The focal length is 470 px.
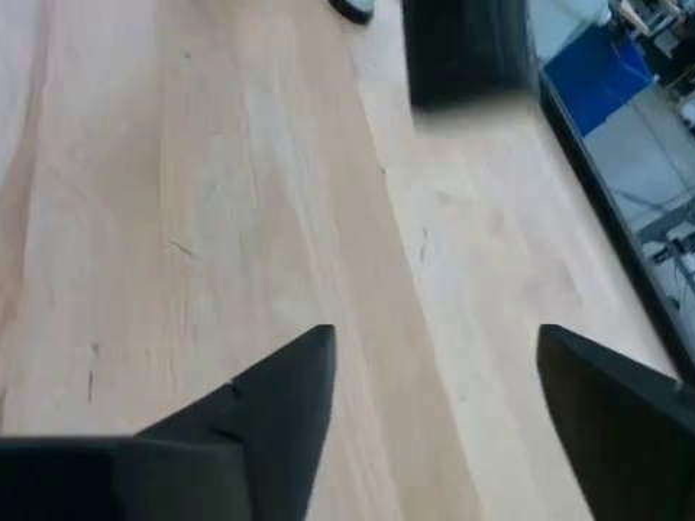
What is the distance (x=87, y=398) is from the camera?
6.62 inches

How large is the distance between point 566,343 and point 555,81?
337.4 centimetres

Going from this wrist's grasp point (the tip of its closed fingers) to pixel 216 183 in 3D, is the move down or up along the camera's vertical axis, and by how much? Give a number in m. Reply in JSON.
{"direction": "up", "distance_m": 0.058}

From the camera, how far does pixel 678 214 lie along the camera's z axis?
7.535 feet

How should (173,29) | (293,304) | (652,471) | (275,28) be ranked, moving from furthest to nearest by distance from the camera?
(275,28)
(173,29)
(293,304)
(652,471)

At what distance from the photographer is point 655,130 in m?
4.130

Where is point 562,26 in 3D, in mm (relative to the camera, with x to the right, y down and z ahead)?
(236, -256, 494)

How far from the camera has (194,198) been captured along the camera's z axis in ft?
0.760

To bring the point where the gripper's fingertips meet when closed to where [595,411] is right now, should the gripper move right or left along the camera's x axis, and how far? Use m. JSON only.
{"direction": "right", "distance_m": 0.022}

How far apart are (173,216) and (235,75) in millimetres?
116

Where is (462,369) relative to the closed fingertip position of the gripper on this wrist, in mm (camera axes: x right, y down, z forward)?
(47, 45, 162)

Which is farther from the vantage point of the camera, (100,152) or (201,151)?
(201,151)

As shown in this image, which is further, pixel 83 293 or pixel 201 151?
pixel 201 151

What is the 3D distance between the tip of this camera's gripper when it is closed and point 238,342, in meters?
0.120

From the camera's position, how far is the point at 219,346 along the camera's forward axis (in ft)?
0.661

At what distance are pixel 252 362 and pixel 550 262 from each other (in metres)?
0.285

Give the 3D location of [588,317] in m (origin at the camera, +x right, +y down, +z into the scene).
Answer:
(0.202, 0.048, 0.376)

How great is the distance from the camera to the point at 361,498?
199mm

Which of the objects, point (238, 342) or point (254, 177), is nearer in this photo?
point (238, 342)

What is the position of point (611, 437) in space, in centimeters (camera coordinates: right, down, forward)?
(4.3, 2.9, 7.2)

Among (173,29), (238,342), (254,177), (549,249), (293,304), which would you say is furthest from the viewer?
(549,249)

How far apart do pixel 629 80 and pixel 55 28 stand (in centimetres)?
324.1

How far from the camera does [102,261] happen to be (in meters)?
0.194

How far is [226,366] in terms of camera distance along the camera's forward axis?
0.650ft

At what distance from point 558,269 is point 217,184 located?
289mm

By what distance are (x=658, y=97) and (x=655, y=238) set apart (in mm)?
3320

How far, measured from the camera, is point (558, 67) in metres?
2.935
